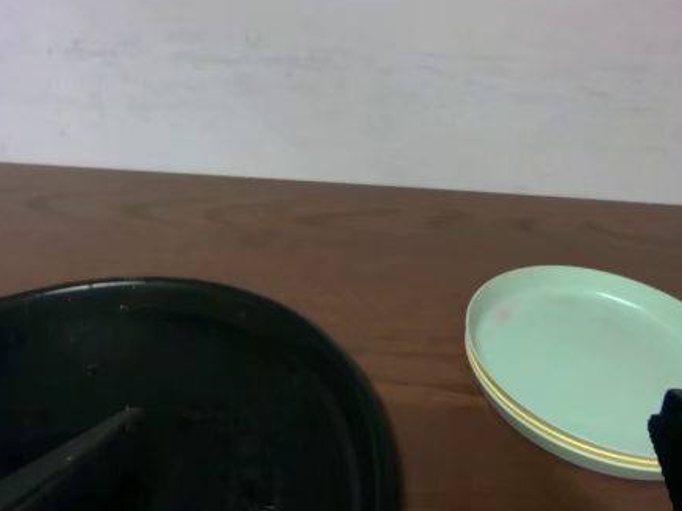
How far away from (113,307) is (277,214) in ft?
0.67

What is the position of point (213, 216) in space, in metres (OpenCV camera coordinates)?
(-0.132, -0.041, 0.550)

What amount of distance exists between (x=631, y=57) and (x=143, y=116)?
1.815 ft

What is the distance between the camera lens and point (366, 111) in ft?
1.89

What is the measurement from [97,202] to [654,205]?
25.05 inches

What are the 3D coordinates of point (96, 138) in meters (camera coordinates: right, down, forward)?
(-0.297, -0.144, 0.650)

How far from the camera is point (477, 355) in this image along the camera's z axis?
31.1 centimetres

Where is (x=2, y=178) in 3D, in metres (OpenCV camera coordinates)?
(-0.400, -0.091, 0.642)

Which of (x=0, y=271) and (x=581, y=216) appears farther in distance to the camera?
(x=581, y=216)

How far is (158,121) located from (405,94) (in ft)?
0.97

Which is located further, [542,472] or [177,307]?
[177,307]

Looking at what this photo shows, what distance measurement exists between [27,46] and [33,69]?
0.03 meters

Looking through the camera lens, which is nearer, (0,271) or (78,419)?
(78,419)

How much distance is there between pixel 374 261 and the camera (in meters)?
0.47

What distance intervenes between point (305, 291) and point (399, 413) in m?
0.15

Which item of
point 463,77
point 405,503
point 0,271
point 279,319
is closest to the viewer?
point 405,503

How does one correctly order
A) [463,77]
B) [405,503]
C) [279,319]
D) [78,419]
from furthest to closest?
[463,77], [279,319], [78,419], [405,503]

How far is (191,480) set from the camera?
275mm

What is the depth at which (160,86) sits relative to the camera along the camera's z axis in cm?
60.4

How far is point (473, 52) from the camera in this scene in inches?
20.72

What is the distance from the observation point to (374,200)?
22.81 inches

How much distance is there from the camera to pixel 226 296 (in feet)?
1.28

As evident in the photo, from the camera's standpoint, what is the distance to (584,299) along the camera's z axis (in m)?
0.38
